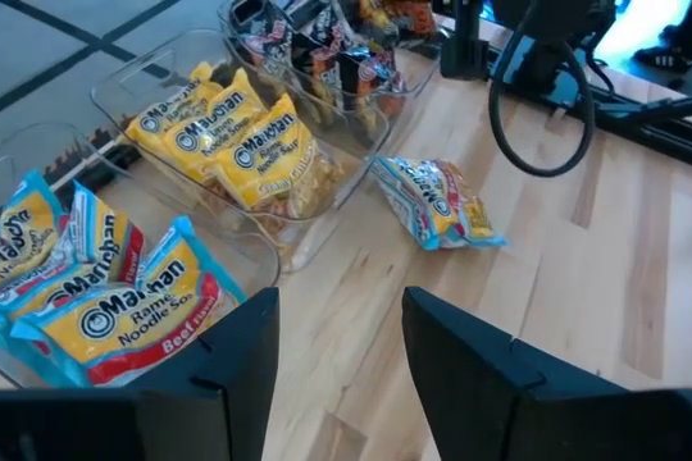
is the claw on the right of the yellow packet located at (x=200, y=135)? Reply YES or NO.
YES
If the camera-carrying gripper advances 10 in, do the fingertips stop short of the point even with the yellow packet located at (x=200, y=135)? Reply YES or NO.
YES
